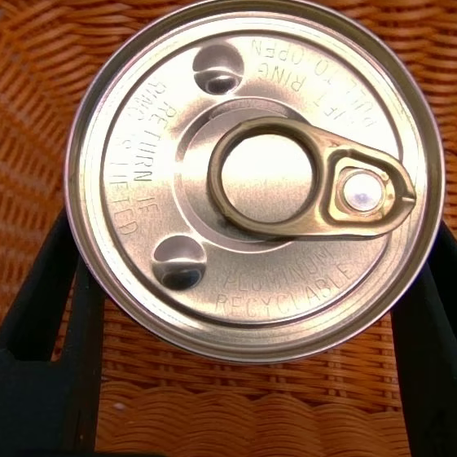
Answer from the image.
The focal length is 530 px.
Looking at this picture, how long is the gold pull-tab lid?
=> approx. 0.03 m
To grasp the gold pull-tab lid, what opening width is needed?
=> approx. 0.02 m
